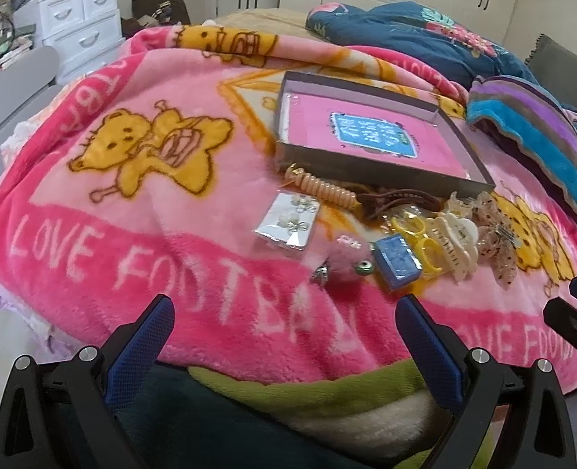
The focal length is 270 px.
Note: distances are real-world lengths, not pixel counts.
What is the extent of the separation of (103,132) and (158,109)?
0.09 metres

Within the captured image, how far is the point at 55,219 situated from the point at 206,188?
0.17 metres

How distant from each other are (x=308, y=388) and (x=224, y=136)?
0.972 feet

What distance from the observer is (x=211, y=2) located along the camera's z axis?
7.626 feet

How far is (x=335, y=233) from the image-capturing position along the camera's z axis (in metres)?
0.25

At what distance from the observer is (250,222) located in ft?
0.79

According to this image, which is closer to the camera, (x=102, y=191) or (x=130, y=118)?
(x=102, y=191)

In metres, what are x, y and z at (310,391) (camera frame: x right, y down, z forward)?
(0.014, 0.101, 0.152)

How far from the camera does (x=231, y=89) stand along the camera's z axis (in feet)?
1.31

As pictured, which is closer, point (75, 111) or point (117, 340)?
point (117, 340)

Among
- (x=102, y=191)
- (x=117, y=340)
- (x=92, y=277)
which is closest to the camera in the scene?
(x=117, y=340)

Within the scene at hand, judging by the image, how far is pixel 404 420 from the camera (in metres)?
0.15

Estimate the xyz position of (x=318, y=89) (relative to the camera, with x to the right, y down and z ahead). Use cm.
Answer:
(5.4, -25.1, 42.2)

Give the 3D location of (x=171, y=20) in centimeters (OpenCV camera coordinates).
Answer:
(-89.5, -162.8, 144.0)

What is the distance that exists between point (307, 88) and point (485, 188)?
0.33m

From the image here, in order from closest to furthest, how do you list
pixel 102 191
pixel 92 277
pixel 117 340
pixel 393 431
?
pixel 117 340 < pixel 393 431 < pixel 92 277 < pixel 102 191

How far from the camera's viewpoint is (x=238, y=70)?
18.03 inches

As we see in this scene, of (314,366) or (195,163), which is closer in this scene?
(314,366)

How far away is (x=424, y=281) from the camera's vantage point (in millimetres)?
230

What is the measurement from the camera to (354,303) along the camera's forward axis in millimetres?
210

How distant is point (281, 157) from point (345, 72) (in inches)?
15.20

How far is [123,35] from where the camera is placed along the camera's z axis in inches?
40.55

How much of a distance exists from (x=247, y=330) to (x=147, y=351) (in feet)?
0.33
